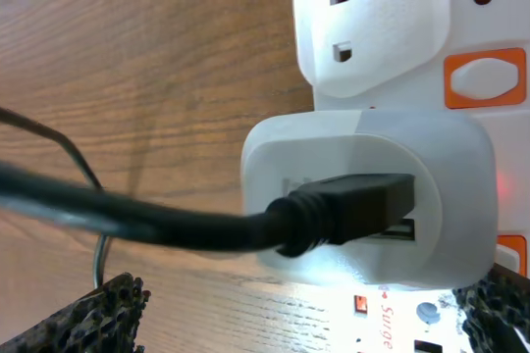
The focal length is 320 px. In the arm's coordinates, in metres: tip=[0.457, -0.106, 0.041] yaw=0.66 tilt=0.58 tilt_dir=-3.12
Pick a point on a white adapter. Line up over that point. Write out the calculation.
White adapter: at (314, 146)
Spot straight below the gripper: (344, 241)
Gap right in the picture ≈ 0.010 m (as if seen from straight overhead; perspective puts the point's pixel left of the landing spot)
Gap up in the picture ≈ 0.043 m
Picture right, in the arm's axes = (cos(yaw), sin(yaw)) = (cos(0.66), sin(0.66)) = (0.790, 0.613)
Picture up, in the arm's axes = (-sin(yaw), cos(yaw)) = (-0.613, 0.790)
Move = gap right * picture right + gap up * picture up = 0.010 * (0.790, 0.613) + 0.043 * (-0.613, 0.790) = (-0.018, 0.040) m
New position = tip + move = (0.457, -0.106) + (-0.018, 0.040) = (0.439, -0.066) m
Distance to move = sqrt((-0.018)^2 + 0.040^2) = 0.044 m
Lined up to begin with (within 0.02 m)? 0.044 >= 0.02, so no
